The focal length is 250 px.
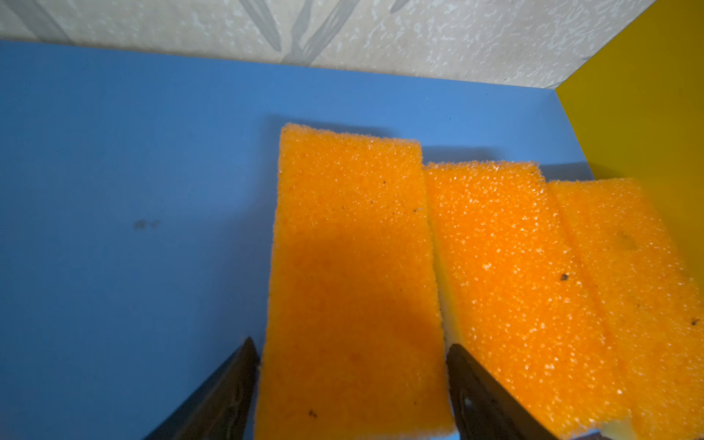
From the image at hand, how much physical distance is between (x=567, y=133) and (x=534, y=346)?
0.16 m

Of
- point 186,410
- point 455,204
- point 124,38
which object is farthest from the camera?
point 124,38

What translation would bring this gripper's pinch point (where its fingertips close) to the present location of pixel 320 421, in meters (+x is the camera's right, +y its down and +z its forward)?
(-0.009, 0.009, -0.016)

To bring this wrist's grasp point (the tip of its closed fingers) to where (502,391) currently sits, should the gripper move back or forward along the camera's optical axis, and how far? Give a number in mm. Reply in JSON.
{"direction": "back", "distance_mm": 25}

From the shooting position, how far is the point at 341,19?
0.28 meters

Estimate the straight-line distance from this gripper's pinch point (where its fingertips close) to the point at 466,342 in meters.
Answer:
0.05

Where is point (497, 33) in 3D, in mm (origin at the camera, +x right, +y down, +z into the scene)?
(197, -234, 333)

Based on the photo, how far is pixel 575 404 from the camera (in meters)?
0.10

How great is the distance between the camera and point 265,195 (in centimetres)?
12.2

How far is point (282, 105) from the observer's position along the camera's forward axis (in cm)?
14.0

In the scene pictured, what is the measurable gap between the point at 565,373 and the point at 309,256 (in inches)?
4.56

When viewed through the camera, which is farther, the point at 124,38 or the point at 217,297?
the point at 124,38

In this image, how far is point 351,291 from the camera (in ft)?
0.31

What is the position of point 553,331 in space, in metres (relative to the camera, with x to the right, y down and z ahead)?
(0.089, 0.046, 0.108)

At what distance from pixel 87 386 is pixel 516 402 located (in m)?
0.14

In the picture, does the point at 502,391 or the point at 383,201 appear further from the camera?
the point at 383,201

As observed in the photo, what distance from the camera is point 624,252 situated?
0.422 ft

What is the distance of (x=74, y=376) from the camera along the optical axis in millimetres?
88

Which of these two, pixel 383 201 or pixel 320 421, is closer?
pixel 320 421

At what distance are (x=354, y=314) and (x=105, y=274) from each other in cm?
10.1

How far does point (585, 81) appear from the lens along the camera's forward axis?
0.576 feet

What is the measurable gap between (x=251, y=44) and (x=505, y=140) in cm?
27.5

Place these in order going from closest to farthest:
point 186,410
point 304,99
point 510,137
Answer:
point 186,410 < point 304,99 < point 510,137

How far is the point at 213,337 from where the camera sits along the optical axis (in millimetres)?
99

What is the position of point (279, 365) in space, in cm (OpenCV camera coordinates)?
(-2.4, 4.5, 8.2)

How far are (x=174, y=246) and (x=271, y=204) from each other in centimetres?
4.4

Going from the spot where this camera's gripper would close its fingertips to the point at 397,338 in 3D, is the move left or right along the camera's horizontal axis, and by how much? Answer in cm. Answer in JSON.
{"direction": "right", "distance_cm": 1.8}
